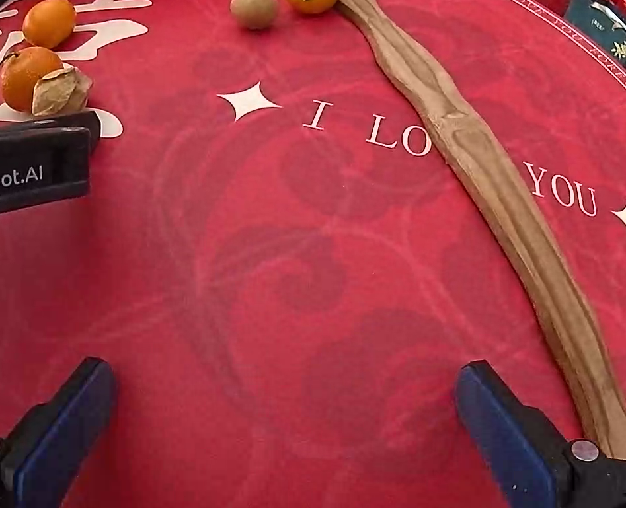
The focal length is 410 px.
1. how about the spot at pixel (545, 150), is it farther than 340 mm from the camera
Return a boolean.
false
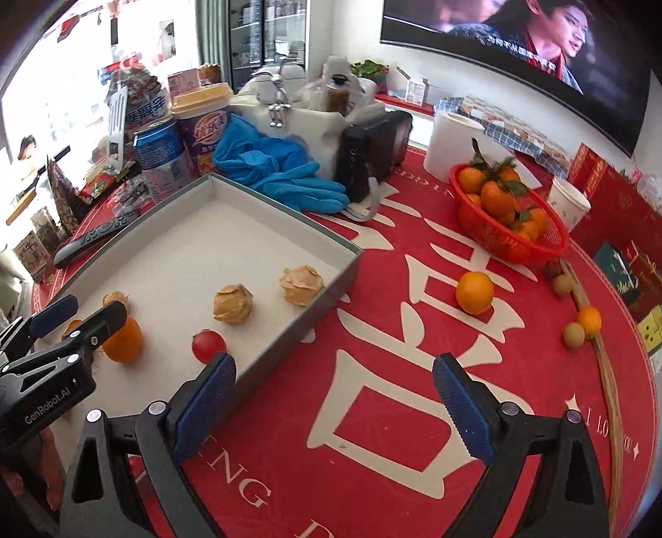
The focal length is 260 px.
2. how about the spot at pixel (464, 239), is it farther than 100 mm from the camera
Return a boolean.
true
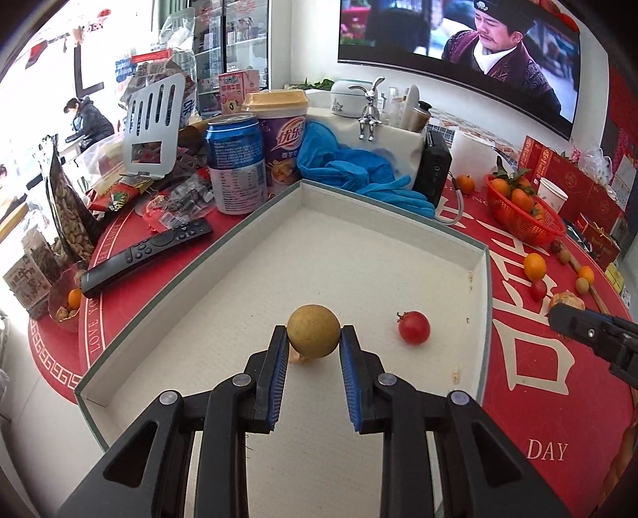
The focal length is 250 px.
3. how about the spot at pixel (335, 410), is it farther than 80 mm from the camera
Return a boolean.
true
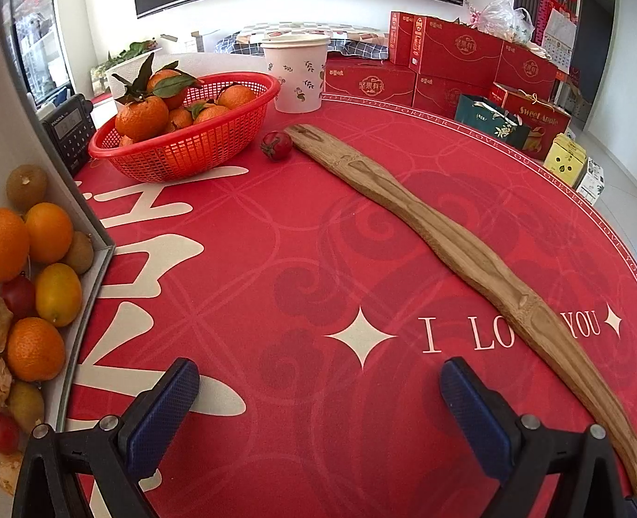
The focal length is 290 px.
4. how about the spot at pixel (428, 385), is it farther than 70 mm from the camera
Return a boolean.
true
